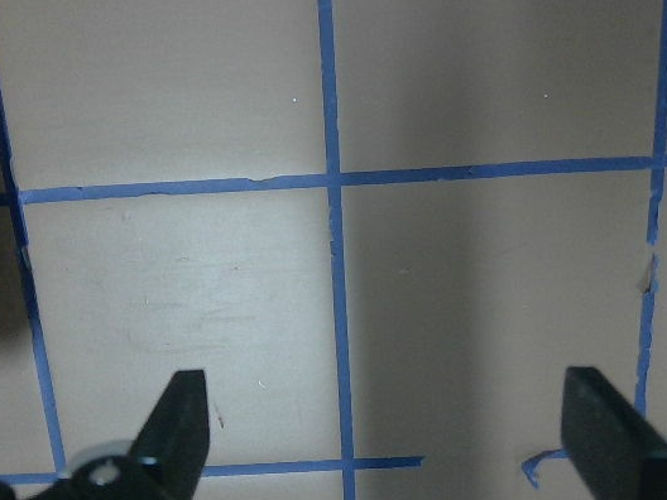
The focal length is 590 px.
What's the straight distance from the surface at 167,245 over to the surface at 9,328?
About 14.6 centimeters, straight-line.
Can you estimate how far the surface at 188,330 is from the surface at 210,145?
Looks like 14.6 centimeters.
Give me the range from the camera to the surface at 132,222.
44.9 centimeters from the camera.
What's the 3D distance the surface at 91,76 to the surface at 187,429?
Somewhere around 36.6 centimeters.
